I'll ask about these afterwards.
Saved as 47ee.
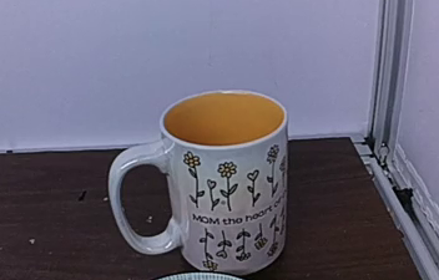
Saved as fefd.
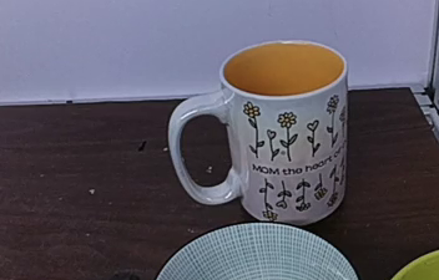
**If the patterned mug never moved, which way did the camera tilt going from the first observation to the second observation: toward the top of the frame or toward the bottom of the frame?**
Toward the bottom of the frame

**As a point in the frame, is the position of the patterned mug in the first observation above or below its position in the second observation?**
Below

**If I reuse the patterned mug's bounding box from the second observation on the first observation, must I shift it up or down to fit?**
Down

